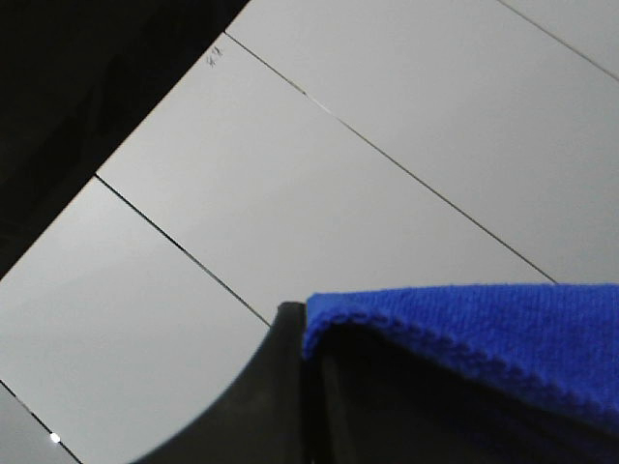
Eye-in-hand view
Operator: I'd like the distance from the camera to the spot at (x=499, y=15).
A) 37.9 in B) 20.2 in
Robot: A) 37.9 in
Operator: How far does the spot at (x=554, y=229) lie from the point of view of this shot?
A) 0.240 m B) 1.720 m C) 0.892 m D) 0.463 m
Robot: C) 0.892 m
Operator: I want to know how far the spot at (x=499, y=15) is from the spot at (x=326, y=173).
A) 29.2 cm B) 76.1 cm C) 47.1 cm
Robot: C) 47.1 cm
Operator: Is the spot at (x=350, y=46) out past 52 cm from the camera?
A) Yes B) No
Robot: A) Yes
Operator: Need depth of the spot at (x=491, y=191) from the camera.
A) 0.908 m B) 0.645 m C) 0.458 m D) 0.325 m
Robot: A) 0.908 m
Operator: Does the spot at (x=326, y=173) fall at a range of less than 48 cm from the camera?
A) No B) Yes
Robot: A) No
